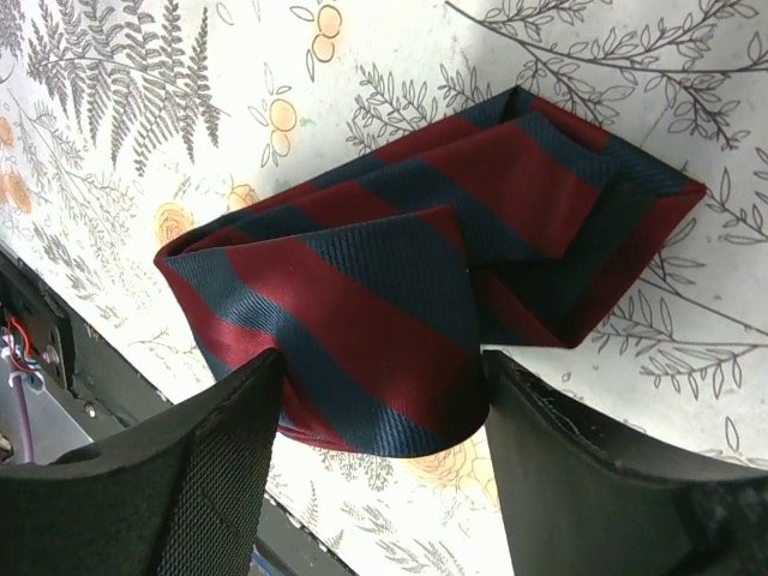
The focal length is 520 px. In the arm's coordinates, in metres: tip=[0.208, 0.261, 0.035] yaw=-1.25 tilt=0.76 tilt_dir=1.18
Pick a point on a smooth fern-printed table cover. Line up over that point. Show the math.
Smooth fern-printed table cover: at (106, 119)
Spot straight below the gripper: (382, 357)
Gap right in the image ≈ -0.184 m
Gap up in the image ≈ 0.057 m
Image right, in the arm's axes = (cos(yaw), sin(yaw)) = (cos(-1.25), sin(-1.25)) = (0.315, -0.949)
Image up, in the arm's axes = (-sin(yaw), cos(yaw)) = (0.949, 0.315)
Move = gap right × image right + gap up × image up = -0.184 × (0.315, -0.949) + 0.057 × (0.949, 0.315) = (-0.004, 0.193) m
Target = tip + move = (0.208, 0.261) + (-0.004, 0.193) = (0.204, 0.454) m
Length of the move = √((-0.004)² + 0.193²) = 0.193 m
Lined up before moving (within 0.02 m)? 0.193 ≥ 0.02, so no
